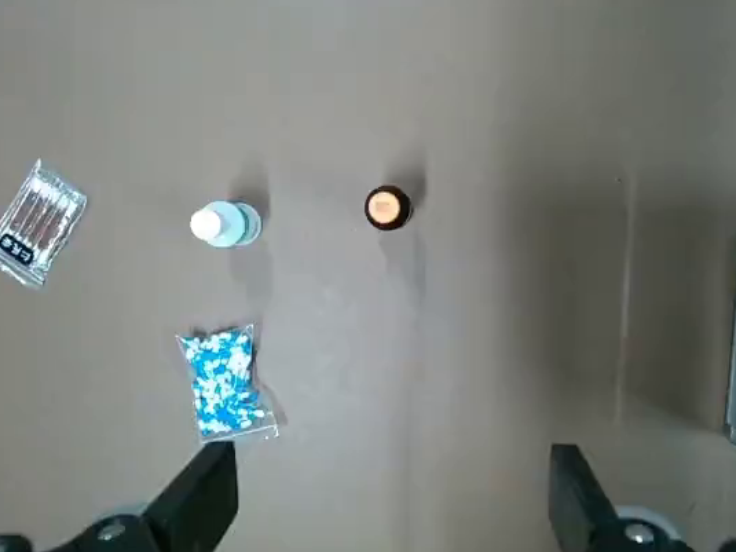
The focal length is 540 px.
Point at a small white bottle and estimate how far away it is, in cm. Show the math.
Pixel: (224, 223)
Opposite edges: (225, 201), (225, 247)
Size in pixels = 247 - 201 = 46 px
Real size ~ 4.5 cm
Depth = focal length * real size / size in pixels = 540 * 4.5 / 46 = 52.8 cm
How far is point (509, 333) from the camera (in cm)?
60.5
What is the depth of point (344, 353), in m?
0.61
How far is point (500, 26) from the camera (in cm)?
57.2
